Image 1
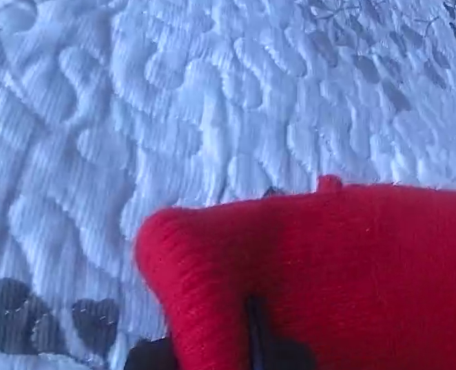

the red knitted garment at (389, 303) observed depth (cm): 14.1
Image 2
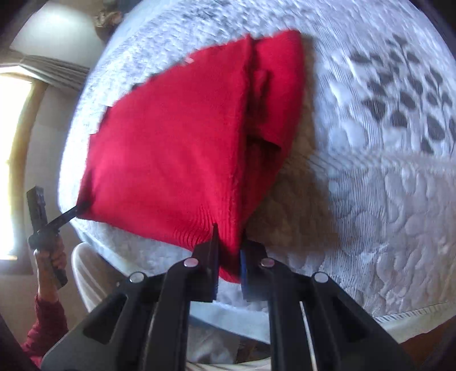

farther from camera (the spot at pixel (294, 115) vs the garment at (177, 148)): garment at (177, 148)
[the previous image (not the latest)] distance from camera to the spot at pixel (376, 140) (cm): 21.1
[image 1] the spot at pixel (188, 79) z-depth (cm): 16.9
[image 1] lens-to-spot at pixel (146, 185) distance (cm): 14.1
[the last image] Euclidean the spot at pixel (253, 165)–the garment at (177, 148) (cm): 9.7
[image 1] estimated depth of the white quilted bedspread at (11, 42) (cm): 13.5
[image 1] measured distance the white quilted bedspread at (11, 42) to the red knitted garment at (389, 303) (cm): 16.8
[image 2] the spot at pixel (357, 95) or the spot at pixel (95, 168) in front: spot at pixel (357, 95)
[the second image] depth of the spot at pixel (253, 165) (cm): 13.1
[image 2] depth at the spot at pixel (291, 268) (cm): 13.6
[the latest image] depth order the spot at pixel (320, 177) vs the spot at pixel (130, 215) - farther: spot at pixel (130, 215)
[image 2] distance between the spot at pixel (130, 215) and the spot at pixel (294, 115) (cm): 23.9
